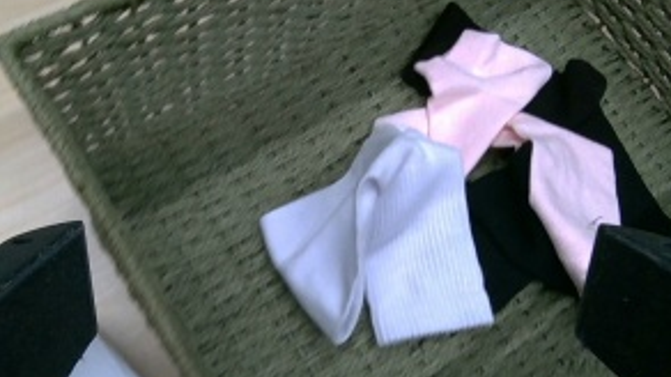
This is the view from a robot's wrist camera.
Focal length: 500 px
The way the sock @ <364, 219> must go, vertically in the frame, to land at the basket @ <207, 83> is up.
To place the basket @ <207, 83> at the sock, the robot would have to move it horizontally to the right in the image.
